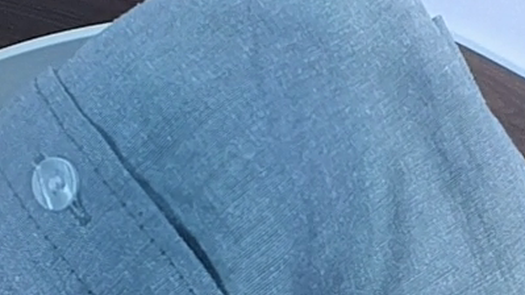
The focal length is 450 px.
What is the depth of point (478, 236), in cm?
9.9
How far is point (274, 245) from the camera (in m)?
0.098
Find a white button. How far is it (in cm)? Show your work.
Position in the image: (54, 174)
Edge pixels: (55, 157), (55, 210)
Apparent span = 210 − 157 = 53 px
Real span ≈ 1.2 cm
Distance = focal length × real span ÷ apparent span = 450 × 1.2 ÷ 53 = 10.2 cm
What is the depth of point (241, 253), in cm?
9.7
